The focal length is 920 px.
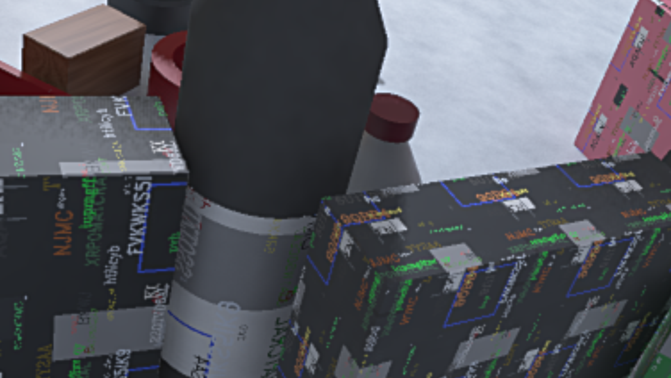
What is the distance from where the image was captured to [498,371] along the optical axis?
0.416m

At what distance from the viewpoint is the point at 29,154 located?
0.383 m

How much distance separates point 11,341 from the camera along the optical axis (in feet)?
1.388

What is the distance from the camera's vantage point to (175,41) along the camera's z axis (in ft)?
2.465

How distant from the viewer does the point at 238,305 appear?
450 millimetres

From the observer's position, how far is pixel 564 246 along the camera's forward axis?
37.7cm

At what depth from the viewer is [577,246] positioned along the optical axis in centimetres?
38.0

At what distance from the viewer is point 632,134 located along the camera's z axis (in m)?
0.793

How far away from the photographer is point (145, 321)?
0.445 m
